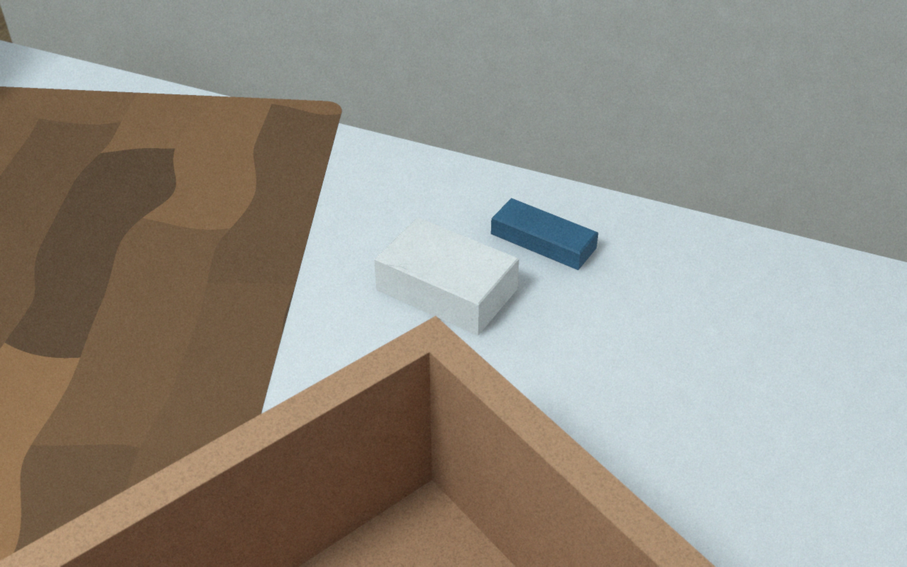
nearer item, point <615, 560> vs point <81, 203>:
Point <615, 560>
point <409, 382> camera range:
0.36 metres
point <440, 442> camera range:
0.39 metres
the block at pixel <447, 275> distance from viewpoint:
0.47 metres
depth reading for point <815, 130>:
0.73 metres
